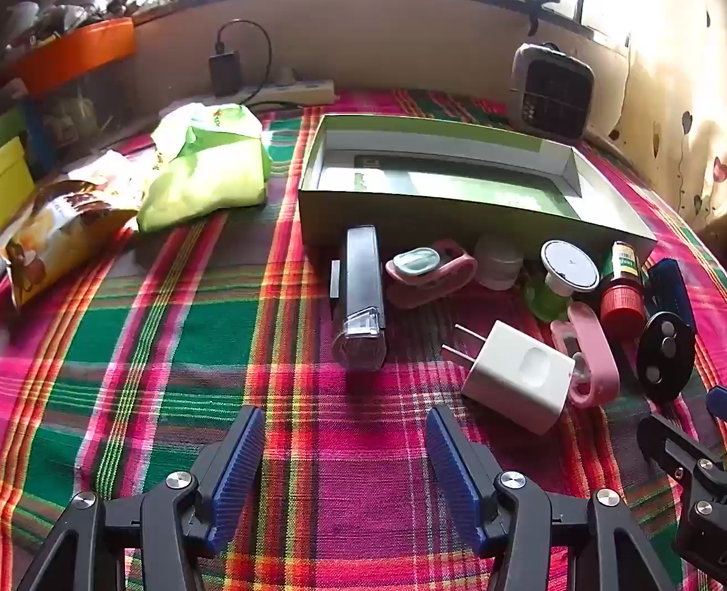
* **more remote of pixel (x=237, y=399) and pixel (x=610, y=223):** pixel (x=610, y=223)
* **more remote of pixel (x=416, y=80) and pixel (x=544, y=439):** pixel (x=416, y=80)
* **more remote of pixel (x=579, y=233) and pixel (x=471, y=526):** pixel (x=579, y=233)
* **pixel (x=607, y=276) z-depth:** 157 millimeters
